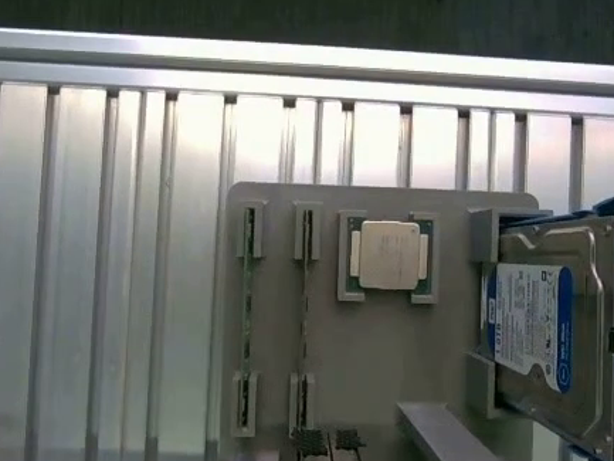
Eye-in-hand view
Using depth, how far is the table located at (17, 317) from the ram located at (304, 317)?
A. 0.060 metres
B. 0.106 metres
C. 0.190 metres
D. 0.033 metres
C. 0.190 metres
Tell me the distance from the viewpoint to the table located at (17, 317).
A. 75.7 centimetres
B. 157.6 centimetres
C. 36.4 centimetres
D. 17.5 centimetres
C. 36.4 centimetres
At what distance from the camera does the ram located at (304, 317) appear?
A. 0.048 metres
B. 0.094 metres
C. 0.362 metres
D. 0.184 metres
C. 0.362 metres
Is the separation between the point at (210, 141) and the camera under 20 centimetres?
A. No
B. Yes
A. No
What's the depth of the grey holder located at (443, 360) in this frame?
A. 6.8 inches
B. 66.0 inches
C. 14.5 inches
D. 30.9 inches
C. 14.5 inches
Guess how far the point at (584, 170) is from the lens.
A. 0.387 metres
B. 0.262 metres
A. 0.387 metres
